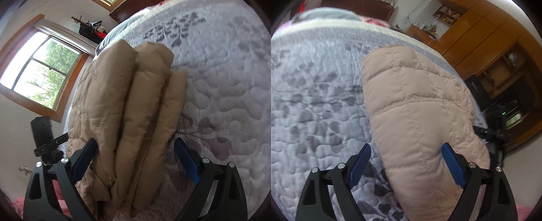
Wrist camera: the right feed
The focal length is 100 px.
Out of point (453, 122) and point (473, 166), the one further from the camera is point (453, 122).
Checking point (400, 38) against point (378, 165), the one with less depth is point (378, 165).
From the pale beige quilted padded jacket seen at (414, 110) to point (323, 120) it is 5.1 inches.
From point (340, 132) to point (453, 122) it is 6.4 inches.
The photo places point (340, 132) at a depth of 4.9 inches.
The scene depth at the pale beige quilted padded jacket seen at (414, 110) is 4.7 inches.
